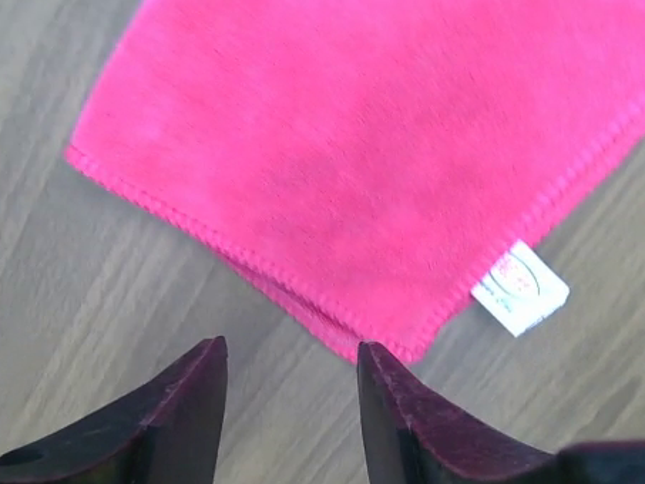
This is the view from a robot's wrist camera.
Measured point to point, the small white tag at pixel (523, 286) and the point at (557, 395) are 56 mm apart.
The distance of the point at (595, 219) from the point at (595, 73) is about 50 mm.
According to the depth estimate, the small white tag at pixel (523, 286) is 193 mm from the camera.
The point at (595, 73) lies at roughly 179 mm from the camera.
